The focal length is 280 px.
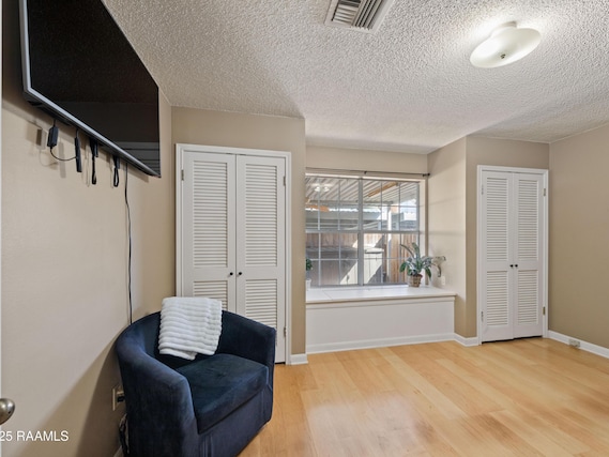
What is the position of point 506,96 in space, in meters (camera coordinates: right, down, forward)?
(1.68, -1.09, 2.23)

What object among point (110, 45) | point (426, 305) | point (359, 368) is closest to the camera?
point (110, 45)

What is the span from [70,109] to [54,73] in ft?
0.39

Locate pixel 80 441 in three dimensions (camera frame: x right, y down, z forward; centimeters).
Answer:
(-100, 95, 128)

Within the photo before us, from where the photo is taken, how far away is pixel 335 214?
3.75m

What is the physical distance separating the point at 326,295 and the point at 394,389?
119 cm

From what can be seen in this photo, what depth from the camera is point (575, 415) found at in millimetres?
1848

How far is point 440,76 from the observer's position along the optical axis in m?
1.96

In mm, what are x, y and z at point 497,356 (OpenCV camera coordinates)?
(2002, 1331, 2780)

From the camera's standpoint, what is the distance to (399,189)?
3928 mm

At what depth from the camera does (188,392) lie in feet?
4.32

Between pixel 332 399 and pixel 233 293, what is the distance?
1.21 metres

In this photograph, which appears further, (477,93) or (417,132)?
(417,132)

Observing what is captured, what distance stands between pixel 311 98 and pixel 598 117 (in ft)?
9.11

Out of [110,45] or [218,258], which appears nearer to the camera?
[110,45]

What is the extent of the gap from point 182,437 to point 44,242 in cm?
101

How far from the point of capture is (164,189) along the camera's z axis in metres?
2.36

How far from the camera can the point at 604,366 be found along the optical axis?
251cm

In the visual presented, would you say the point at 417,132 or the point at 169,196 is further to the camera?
the point at 417,132

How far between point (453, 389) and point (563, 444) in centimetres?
70

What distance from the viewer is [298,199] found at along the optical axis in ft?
8.91

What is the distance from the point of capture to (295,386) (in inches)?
91.1

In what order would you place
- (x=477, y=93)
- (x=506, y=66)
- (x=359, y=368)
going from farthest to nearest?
1. (x=359, y=368)
2. (x=477, y=93)
3. (x=506, y=66)
